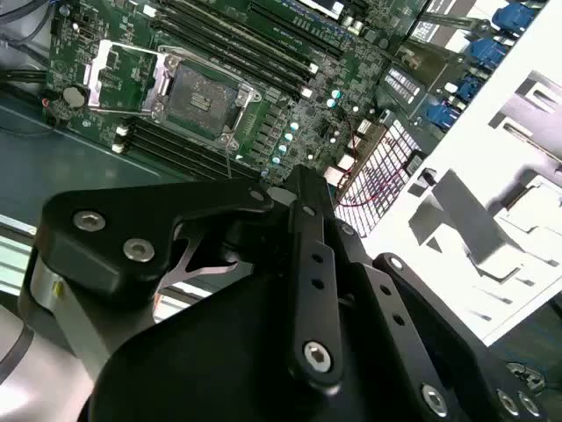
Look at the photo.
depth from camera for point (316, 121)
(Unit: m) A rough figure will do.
Close to 0.35m.
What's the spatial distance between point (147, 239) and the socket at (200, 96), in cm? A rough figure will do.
The distance is about 28cm.
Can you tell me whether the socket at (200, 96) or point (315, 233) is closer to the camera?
That would be point (315, 233).
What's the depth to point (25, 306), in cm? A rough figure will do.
That's 8cm.
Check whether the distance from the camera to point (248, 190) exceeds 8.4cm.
Yep.
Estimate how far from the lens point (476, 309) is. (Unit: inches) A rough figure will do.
It's 20in away.
